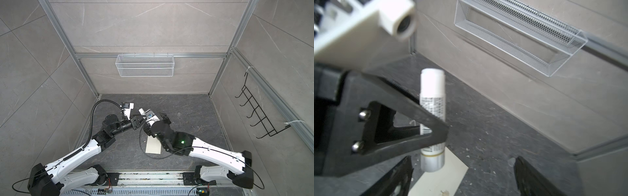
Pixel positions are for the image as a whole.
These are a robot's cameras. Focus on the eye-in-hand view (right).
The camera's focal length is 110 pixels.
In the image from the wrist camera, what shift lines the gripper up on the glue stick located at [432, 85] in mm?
27 mm to the left; 52 mm up
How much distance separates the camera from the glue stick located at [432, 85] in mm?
101 mm
